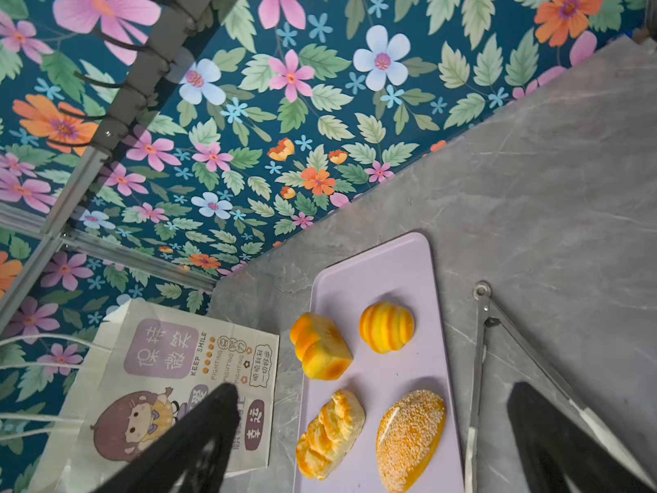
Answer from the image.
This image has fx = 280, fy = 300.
Taking depth into account, the spot at (60, 307) and the spot at (258, 130) are 64.9 centimeters apart.
The distance separating the spot at (325, 266) and the spot at (222, 382) is roughly 26.7 centimeters.
Comparing the spot at (385, 234) and the spot at (462, 71), the smaller distance from the camera belongs to the spot at (462, 71).
Taking the spot at (222, 382) as the reference, the spot at (60, 307) is farther away by 25.9 centimeters.
The z-distance from the camera to the spot at (258, 130) is 53.3 centimeters.
The camera is separated from the spot at (325, 266) by 60.7 centimeters.
The spot at (260, 430) lies at roughly 51.8 centimeters from the camera.
